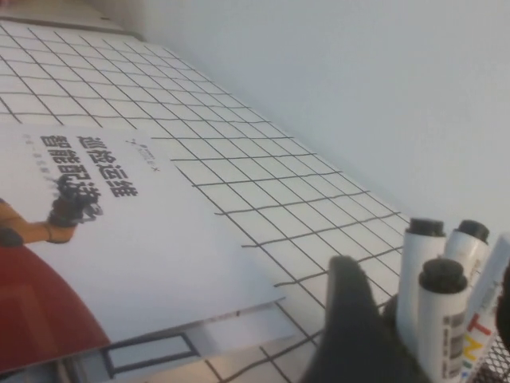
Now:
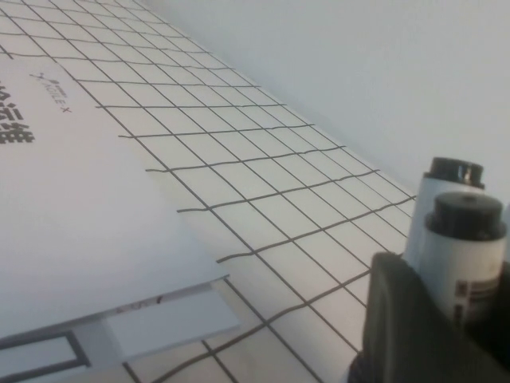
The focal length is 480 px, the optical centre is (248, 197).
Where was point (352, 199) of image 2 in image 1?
[376, 238]
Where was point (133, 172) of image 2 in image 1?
[208, 218]
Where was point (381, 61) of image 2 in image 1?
[400, 119]
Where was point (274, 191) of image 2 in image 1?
[310, 230]
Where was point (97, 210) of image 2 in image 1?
[188, 247]
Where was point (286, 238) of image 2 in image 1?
[321, 270]
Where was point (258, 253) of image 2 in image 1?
[300, 282]
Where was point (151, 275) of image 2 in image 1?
[230, 296]
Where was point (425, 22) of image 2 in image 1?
[437, 88]
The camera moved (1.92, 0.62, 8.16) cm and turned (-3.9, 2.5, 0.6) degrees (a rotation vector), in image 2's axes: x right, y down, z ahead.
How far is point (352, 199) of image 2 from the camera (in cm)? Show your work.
In image 1: (376, 238)
Lens distortion: small
Without the rotation = (376, 238) rotated by (3.9, -2.5, -0.6) degrees = (354, 204)
Parallax in y = 204 - 199 = 5 px, too small to triangulate
Estimated depth ≈ 44.4 cm
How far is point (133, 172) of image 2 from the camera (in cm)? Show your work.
In image 1: (208, 218)
Lens distortion: small
Without the rotation = (208, 218) rotated by (3.9, -2.5, -0.6) degrees = (187, 186)
Parallax in x = 187 - 133 = 54 px
Pixels from centre = 187 - 248 = -61 px
Depth = (focal length * move right - pixels from centre * move ahead) / parallax = (480 * 1.92 - (-61) * 8.16) / 54 = (921.6 - (-497.76)) / 54 = 1419.36 / 54 = 26.3 cm
